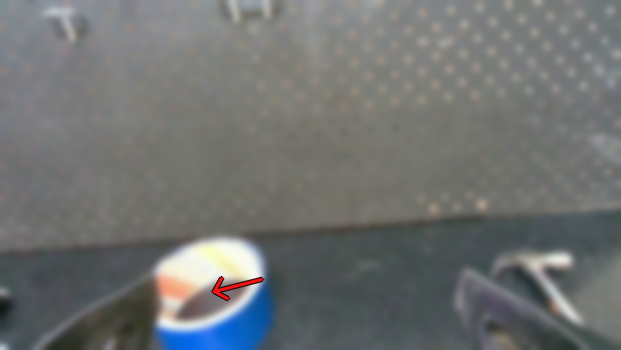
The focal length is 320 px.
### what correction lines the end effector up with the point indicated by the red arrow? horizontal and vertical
88 millimetres left, 155 millimetres down

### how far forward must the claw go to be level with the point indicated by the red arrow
roughly 132 millimetres

